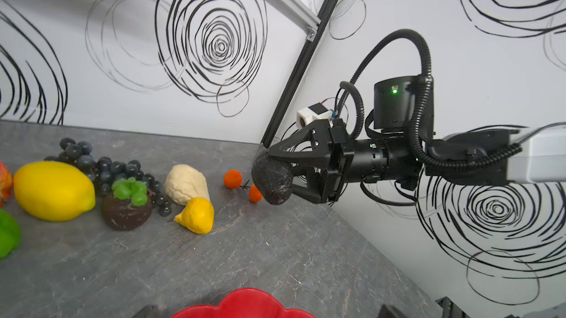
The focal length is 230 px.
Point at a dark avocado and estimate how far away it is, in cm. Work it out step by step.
Pixel: (272, 184)
Endpoints: (251, 168), (292, 190)
Span in the image = sqrt((292 - 251)**2 + (190 - 168)**2) = 47 px
True span ~ 6.0 cm
Distance = focal length * true span / span in the image = 230 * 6.0 / 47 = 29.4 cm
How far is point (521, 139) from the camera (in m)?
0.248
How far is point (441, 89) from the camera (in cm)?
58.7
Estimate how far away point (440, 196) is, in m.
0.595
